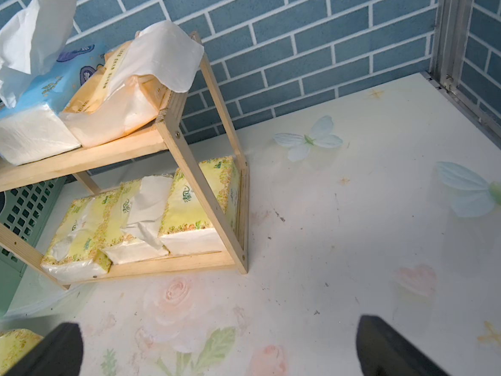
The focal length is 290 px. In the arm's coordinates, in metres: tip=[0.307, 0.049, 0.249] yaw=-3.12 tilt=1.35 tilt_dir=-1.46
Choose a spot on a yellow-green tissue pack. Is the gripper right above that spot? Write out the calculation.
Yellow-green tissue pack: at (188, 235)
Spot straight below the gripper: below the image
Gap right in the image: about -0.102 m
Gap up in the image: about 0.184 m
Image right, in the arm's axes = (cos(yaw), sin(yaw)) = (cos(-3.12), sin(-3.12)) = (-1.000, -0.022)
Image up, in the arm's axes = (-sin(yaw), cos(yaw)) = (0.022, -1.000)
Move = gap right * image right + gap up * image up = -0.102 * (-1.000, -0.022) + 0.184 * (0.022, -1.000) = (0.106, -0.182) m
Target = tip + move = (0.307, 0.049) + (0.106, -0.182) = (0.413, -0.133) m
Distance to move = sqrt(0.106^2 + (-0.182)^2) = 0.211 m
Lined up (within 0.02 m)? 0.211 >= 0.02, so no
